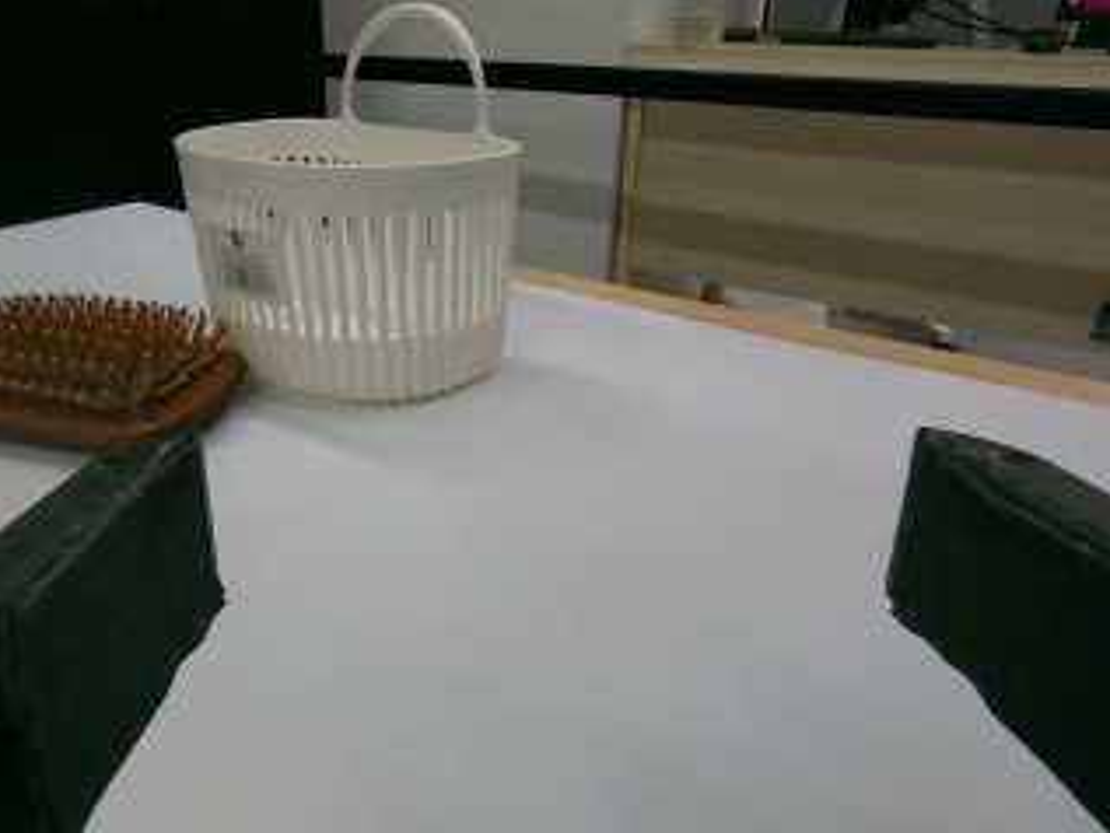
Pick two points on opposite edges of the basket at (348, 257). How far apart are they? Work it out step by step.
True size ≈ 14.0 cm
Edges: (196, 249), (517, 178)
Apparent size = √((517 − 196)² + (249 − 178)²) = 329 px
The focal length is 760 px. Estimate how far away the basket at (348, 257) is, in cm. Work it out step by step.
Distance = focal length × true size ÷ apparent size = 760 × 14.0 ÷ 329 = 32.3 cm
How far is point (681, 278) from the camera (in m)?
1.534
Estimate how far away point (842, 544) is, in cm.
24.3
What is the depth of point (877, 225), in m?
1.283
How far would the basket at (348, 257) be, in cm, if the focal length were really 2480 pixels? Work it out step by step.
Distance = focal length × true size ÷ apparent size = 2480 × 14.0 ÷ 329 = 105.5 cm
